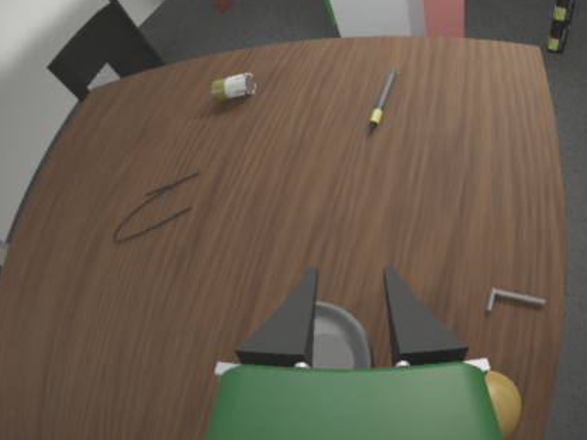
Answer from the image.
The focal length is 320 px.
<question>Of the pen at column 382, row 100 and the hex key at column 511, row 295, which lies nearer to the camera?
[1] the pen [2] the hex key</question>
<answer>2</answer>
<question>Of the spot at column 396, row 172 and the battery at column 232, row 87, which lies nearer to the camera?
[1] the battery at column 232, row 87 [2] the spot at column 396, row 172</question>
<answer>2</answer>
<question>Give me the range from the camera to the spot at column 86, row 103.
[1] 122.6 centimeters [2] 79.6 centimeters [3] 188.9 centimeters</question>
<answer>2</answer>
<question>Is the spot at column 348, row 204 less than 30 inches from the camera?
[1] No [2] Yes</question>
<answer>2</answer>
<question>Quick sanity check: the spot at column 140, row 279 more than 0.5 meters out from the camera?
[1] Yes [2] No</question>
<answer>2</answer>
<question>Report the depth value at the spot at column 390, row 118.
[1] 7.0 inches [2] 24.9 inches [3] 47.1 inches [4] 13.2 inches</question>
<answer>4</answer>
